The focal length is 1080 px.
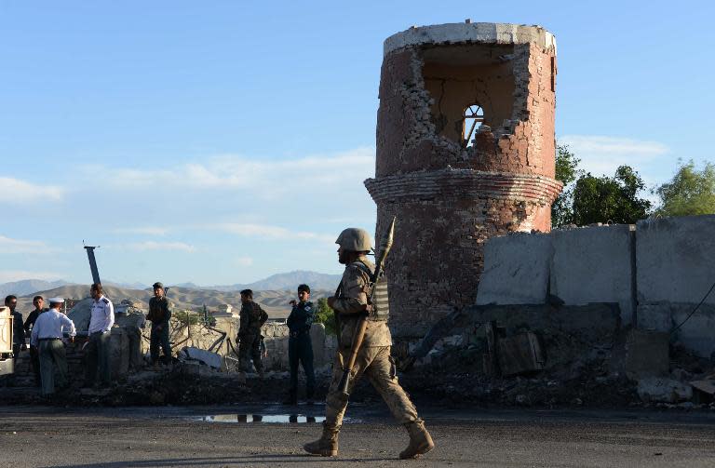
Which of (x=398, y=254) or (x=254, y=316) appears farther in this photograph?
(x=398, y=254)

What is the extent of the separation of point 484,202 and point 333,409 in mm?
11883

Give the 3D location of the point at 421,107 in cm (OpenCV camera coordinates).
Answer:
(120, -239, 2039)

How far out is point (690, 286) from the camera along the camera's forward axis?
15016 mm

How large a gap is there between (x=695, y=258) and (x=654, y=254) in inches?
24.2

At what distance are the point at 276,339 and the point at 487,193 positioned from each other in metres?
16.6

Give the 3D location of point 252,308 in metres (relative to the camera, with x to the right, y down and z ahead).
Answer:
(-1.59, 1.13, 16.39)

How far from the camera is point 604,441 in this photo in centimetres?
962

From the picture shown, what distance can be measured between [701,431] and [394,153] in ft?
36.7

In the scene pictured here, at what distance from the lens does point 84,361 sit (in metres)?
17.3

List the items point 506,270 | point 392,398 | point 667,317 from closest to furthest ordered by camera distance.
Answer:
point 392,398
point 667,317
point 506,270

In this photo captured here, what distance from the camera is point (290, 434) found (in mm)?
10461

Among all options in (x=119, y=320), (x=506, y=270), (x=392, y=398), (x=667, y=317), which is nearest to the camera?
(x=392, y=398)

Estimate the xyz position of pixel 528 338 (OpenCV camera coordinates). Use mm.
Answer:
(2449, 1495, 15508)

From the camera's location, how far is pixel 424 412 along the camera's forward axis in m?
13.0

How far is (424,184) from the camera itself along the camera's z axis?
20109 millimetres

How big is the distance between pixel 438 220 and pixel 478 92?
14.8 feet

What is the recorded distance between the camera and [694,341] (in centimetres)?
1494

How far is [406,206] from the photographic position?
20.5m

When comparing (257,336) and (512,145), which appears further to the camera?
(512,145)

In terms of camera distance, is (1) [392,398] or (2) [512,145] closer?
(1) [392,398]

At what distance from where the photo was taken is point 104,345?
16656mm

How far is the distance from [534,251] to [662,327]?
2.82m
